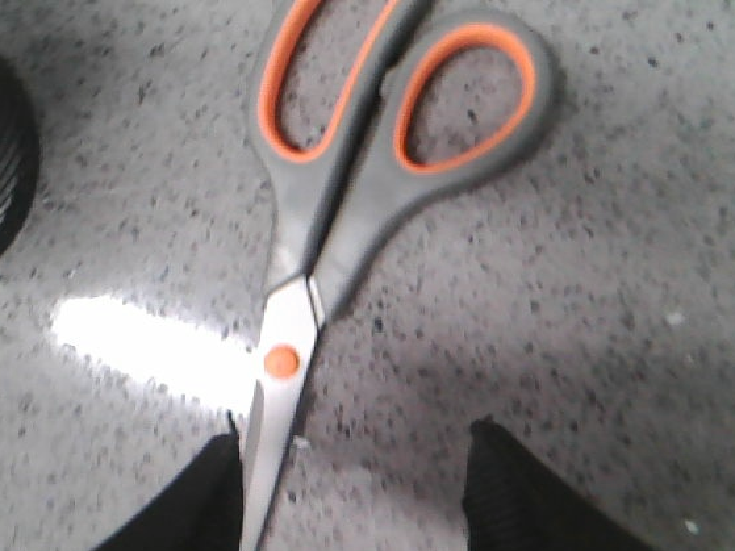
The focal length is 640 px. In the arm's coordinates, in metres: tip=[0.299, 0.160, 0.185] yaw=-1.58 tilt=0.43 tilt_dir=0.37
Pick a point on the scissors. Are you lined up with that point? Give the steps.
Scissors: at (341, 211)
Where the gripper would land: (399, 420)
Error right in the image ≈ -0.013 m
Error up in the image ≈ 0.059 m
Image right, in the arm's axes = (cos(yaw), sin(yaw)) = (cos(-1.58), sin(-1.58)) = (-0.009, -1.000)
Image up, in the arm's axes = (-sin(yaw), cos(yaw)) = (1.000, -0.009)
Move = error right × image right + error up × image up = -0.013 × (-0.009, -1.000) + 0.059 × (1.000, -0.009) = (0.059, 0.012) m
New position = tip + move = (0.299, 0.160) + (0.059, 0.012) = (0.358, 0.172) m
Distance to move = √(0.059² + 0.012²) = 0.060 m
Lined up (within 0.02 m)? 0.060 ≥ 0.02, so no
